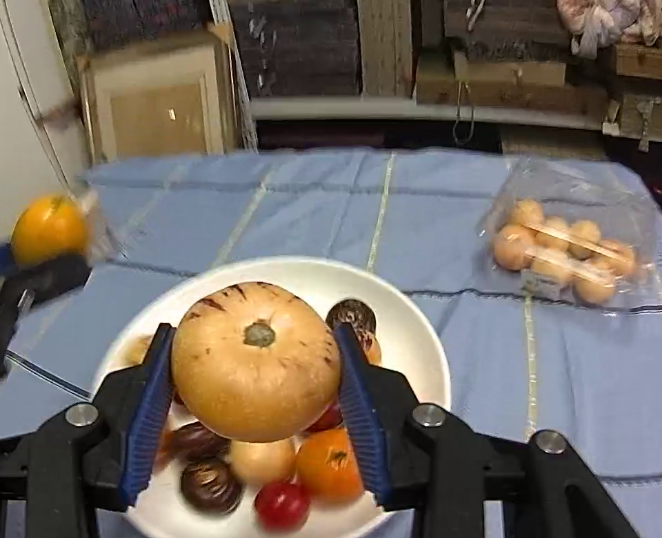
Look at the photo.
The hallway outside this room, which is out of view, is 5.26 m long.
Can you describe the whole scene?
A gripper with black and blue fingers holds a round tan fruit with dark speckles above a white plate of assorted produce. The plate sits on a blue cloth with yellow stripes, along with a clear bag of small round items. Behind the table are a framed panel and some cluttered shelves.
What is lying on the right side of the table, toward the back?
A clear plastic bag of small round tan items
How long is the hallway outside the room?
The hallway is 5.26 m long.
Compared with the tan speckled round fruit at (254, 368), is the plate at (418, 348) farther from the camera?
yes
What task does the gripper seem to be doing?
Picking up or placing a round fruit
